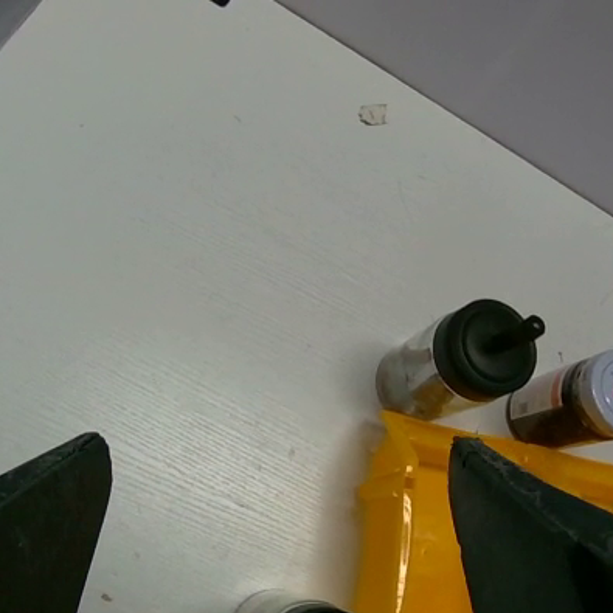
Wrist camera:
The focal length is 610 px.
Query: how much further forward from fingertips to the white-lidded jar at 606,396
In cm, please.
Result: 17.0cm.
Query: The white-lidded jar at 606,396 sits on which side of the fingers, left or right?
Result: The answer is right.
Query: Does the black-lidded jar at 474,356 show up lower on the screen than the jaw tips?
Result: No.
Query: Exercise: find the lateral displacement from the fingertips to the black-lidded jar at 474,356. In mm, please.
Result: Roughly 111mm right.
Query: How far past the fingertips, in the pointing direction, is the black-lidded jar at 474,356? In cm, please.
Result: Roughly 16.5cm.
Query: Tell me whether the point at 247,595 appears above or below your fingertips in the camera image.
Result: The point at 247,595 appears below the fingertips in the camera image.
